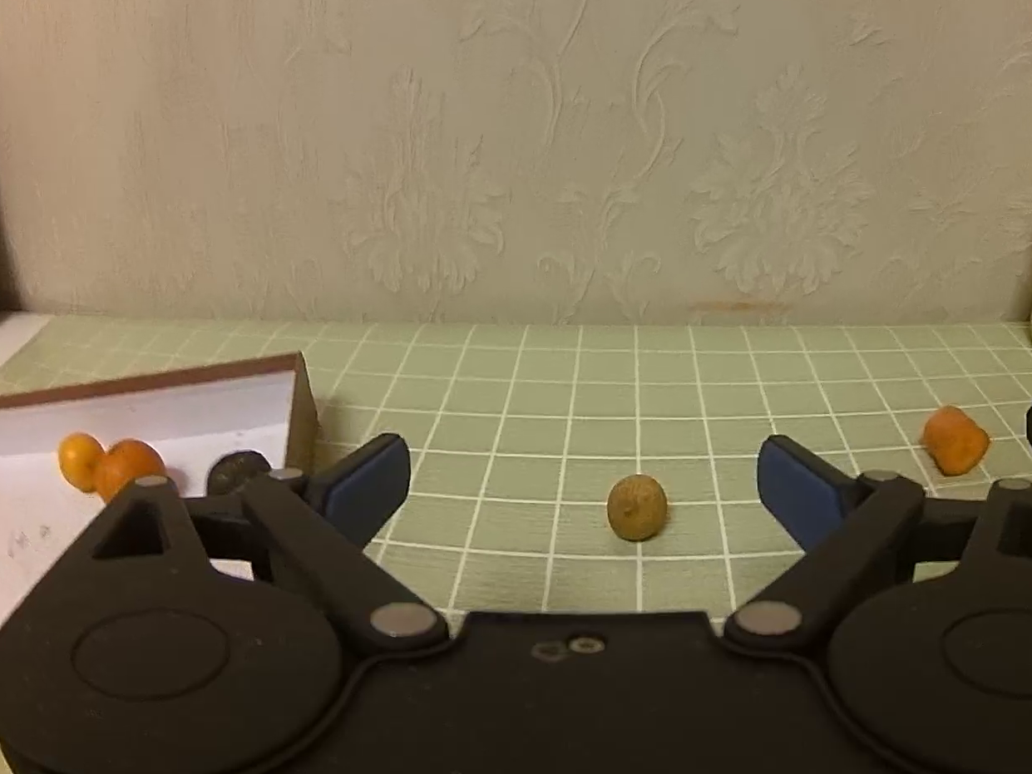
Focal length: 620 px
quick one: does the small round tan fruit at x=637, y=502 move right or left to get to the brown box at x=239, y=416?
Answer: left
In this gripper camera view, is the small round tan fruit at x=637, y=502 narrow enough to fit between fingers that open to 1 centimetre?
Answer: No.
